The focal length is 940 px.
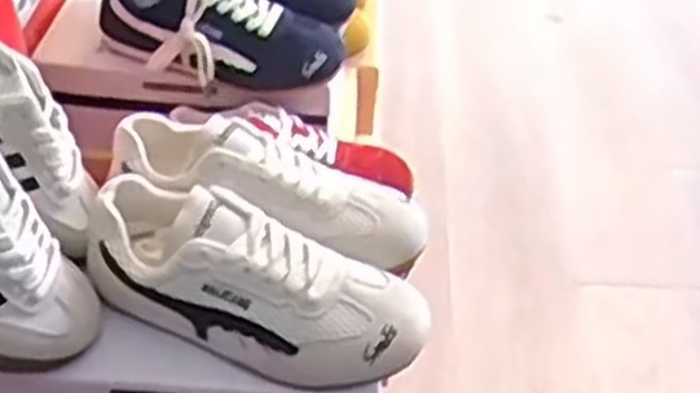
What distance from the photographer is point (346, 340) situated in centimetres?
59.2

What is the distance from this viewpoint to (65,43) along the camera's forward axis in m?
0.905

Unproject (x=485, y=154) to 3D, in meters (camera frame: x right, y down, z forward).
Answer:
(0.237, -0.073, 1.630)

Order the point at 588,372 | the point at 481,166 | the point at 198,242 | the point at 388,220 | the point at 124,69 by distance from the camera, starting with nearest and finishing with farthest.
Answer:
the point at 198,242, the point at 388,220, the point at 124,69, the point at 588,372, the point at 481,166

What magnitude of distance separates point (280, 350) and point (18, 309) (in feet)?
0.515

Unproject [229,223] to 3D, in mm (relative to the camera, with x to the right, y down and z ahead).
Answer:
(-76, 17, 605)

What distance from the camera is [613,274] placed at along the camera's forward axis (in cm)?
159.6

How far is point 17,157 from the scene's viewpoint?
1.945ft

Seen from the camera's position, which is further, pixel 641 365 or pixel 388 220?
pixel 641 365

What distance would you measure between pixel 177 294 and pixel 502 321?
78.4 cm

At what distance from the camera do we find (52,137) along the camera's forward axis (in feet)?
1.982

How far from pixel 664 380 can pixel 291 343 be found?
846 millimetres

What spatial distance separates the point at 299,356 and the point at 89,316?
13.8cm

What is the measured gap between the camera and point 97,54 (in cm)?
89.8

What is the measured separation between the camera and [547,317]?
132.5 cm

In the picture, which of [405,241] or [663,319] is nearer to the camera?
[405,241]

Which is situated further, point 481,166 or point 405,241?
point 481,166

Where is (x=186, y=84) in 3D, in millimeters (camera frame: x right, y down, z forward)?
(-149, -103, 879)

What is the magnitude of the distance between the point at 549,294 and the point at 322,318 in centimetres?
80.7

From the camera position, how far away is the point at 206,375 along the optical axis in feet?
2.029

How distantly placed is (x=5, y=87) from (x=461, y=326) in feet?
2.804

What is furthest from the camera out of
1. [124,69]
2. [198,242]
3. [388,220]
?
[124,69]

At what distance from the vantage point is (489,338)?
1.298 metres
